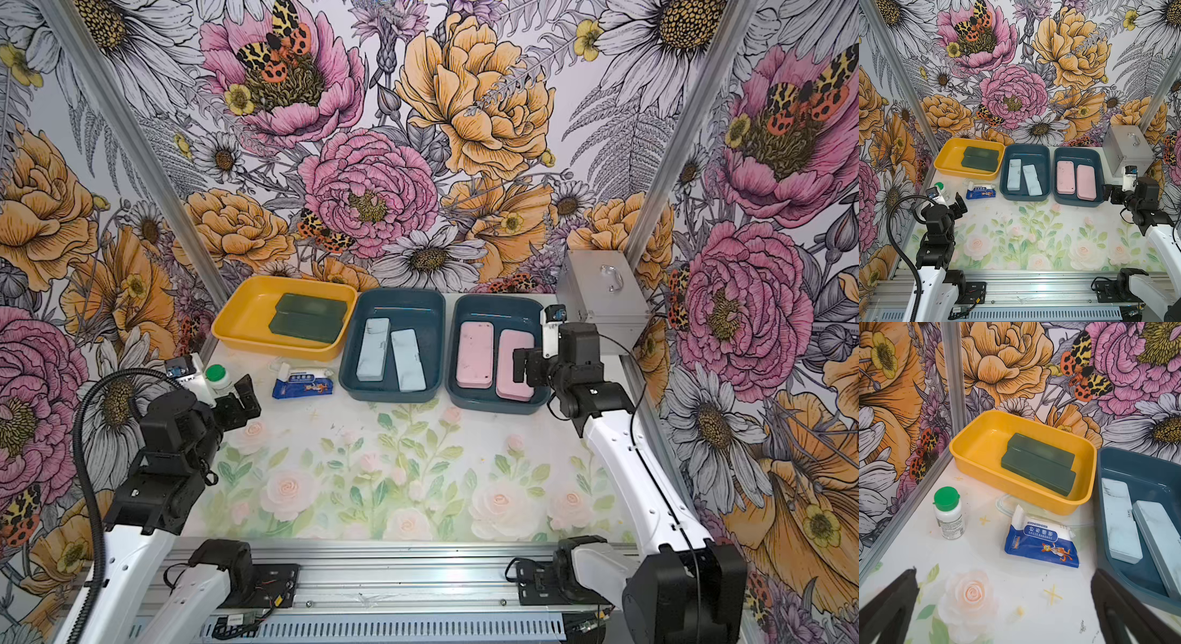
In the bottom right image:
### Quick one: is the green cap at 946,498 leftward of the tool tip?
yes

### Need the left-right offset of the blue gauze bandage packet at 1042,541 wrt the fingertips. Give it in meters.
right: 0.070m

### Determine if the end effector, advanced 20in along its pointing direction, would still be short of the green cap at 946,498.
no

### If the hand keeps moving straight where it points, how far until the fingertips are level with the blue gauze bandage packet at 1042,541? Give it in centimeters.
roughly 19.2cm

